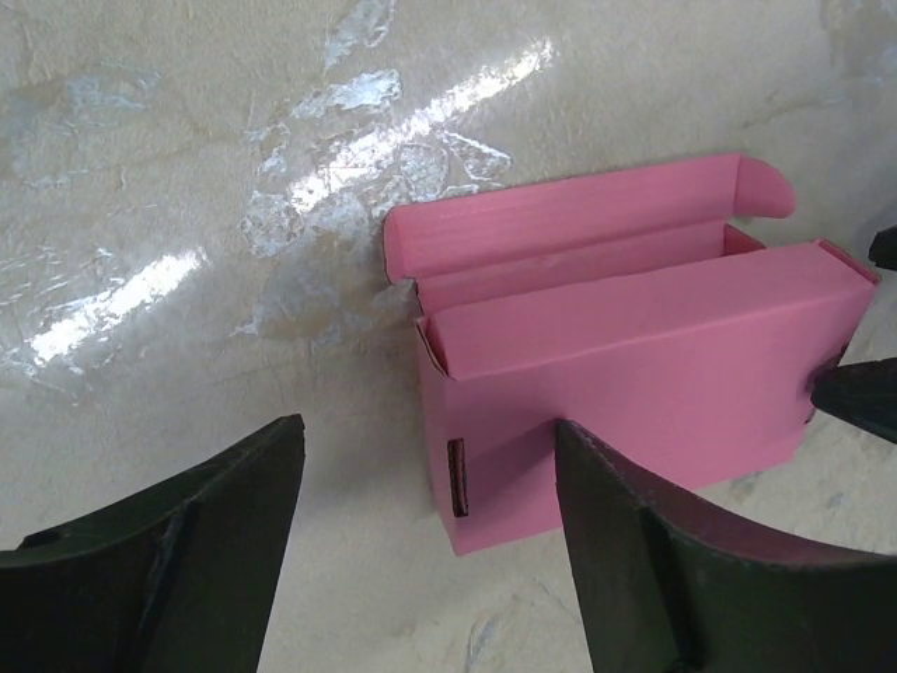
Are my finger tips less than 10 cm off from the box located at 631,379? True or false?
True
